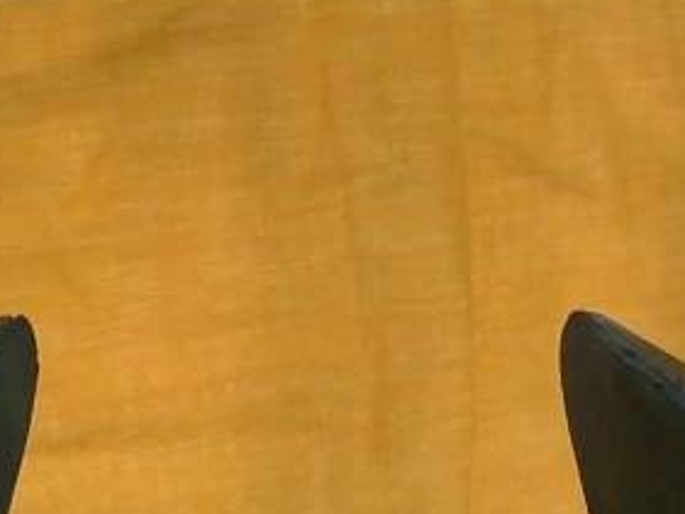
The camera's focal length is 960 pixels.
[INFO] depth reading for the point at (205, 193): 287 mm
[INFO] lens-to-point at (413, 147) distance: 313 mm
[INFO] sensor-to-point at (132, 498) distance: 301 mm
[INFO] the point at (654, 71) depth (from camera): 347 mm
